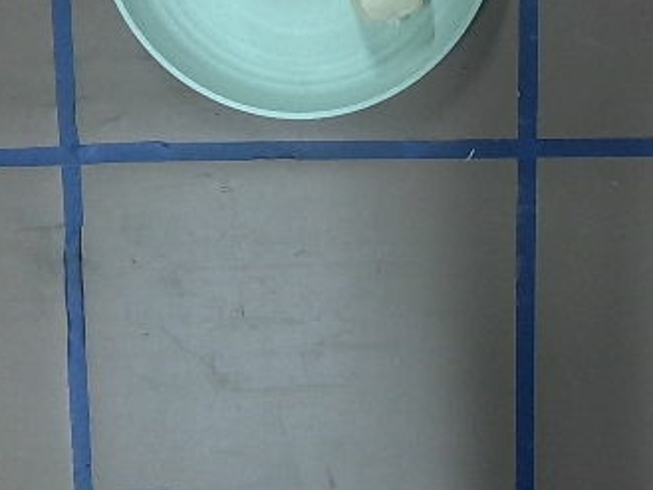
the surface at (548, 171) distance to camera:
18.8 inches.
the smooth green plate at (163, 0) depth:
18.4 inches.
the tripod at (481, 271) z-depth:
Can't see any tripod.
